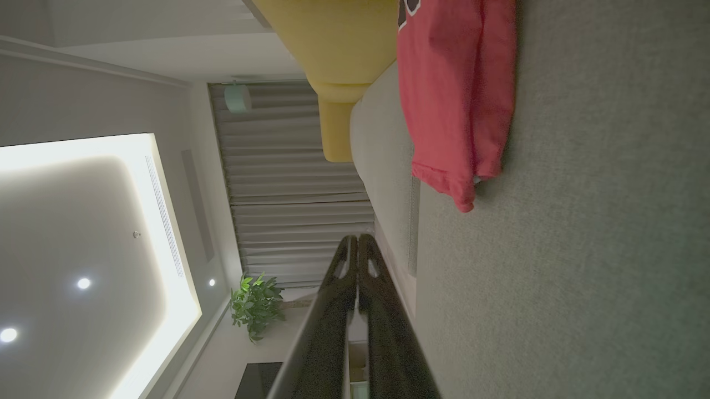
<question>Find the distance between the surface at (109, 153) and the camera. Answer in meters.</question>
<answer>2.357</answer>
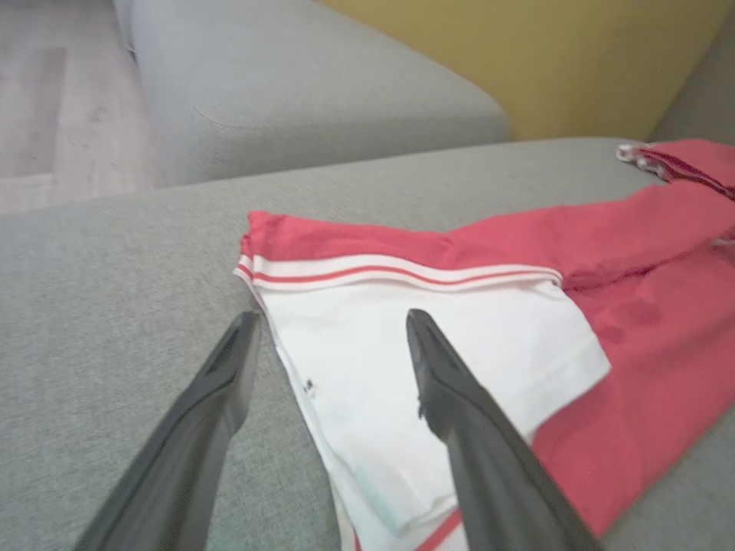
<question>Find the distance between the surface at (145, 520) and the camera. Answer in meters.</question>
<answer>0.048</answer>
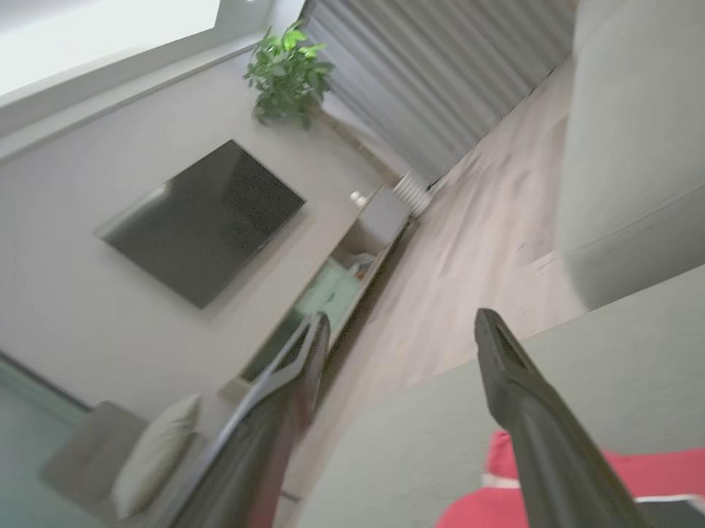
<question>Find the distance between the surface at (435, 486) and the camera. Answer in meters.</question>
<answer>0.303</answer>
